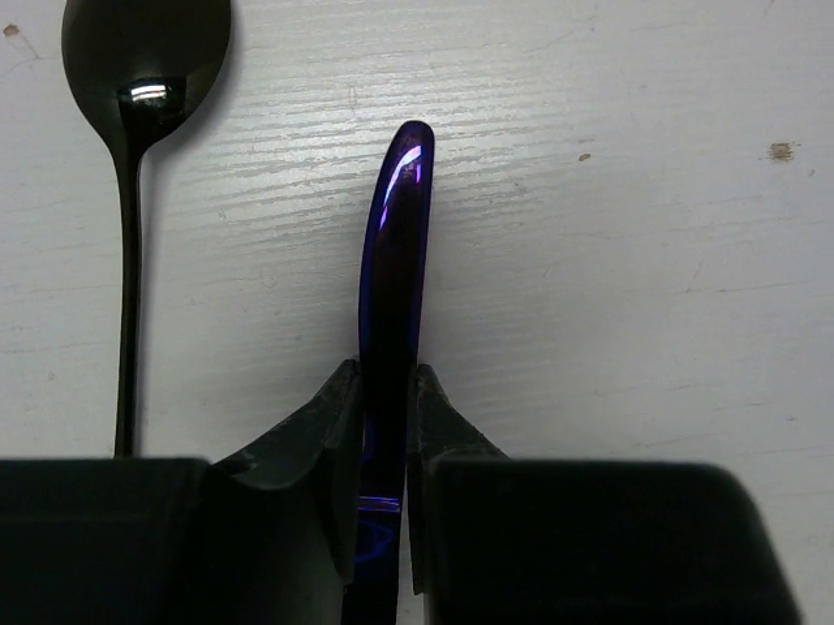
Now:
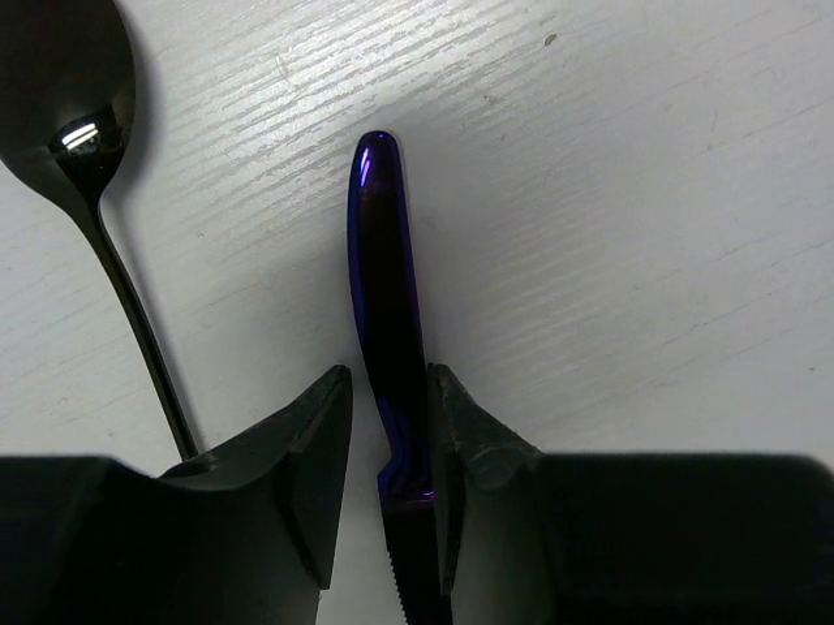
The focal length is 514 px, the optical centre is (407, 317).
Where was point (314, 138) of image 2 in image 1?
[358, 167]
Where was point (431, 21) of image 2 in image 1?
[492, 107]
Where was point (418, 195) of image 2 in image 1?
[433, 248]
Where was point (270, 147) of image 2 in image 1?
[316, 161]
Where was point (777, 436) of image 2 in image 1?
hidden
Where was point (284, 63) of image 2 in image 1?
[356, 96]
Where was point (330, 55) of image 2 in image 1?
[398, 103]
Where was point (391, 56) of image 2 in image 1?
[449, 123]
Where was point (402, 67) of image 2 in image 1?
[455, 135]
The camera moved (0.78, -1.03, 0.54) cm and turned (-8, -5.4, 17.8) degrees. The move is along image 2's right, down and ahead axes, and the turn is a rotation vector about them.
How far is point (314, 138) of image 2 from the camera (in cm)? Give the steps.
Same point in image 1: (358, 167)
Lens distortion: small
Without the rotation = (358, 167) rotated by (8, 5.4, -17.8) degrees = (348, 104)
Parallax in x = 348 - 314 = 34 px
Pixels from centre = 348 - 407 = -59 px
Depth = (focal length * move right - pixels from centre * move ahead) / parallax = (514 * 0.78 - (-59) * 0.54) / 34 = (400.92 - (-31.86)) / 34 = 432.78 / 34 = 12.7 cm
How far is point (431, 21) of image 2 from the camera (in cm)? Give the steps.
Same point in image 1: (492, 107)
Lens distortion: small
Without the rotation = (492, 107) rotated by (8, 5.4, -17.8) degrees = (463, -11)
Parallax in x = 463 - 431 = 32 px
Pixels from centre = 463 - 407 = 56 px
Depth = (focal length * move right - pixels from centre * move ahead) / parallax = (514 * 0.78 - 56 * 0.54) / 32 = (400.92 - 30.24) / 32 = 370.68 / 32 = 11.6 cm
